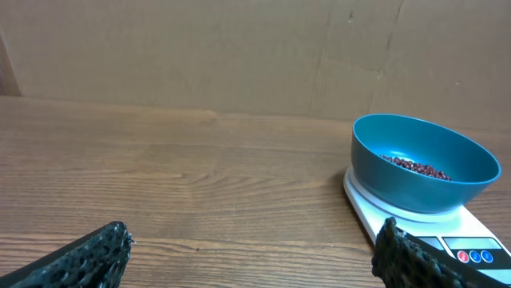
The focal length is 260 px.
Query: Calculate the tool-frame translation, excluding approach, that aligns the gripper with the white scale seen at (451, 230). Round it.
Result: right by 0.24 m; down by 0.16 m
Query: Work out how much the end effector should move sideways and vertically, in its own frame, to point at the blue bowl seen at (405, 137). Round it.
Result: right by 0.23 m; down by 0.09 m
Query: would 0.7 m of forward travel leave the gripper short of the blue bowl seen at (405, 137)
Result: nope
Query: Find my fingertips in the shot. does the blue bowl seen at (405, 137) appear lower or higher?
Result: higher
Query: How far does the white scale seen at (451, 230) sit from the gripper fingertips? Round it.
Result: approx. 0.33 m
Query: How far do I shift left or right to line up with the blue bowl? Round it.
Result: right by 0.23 m
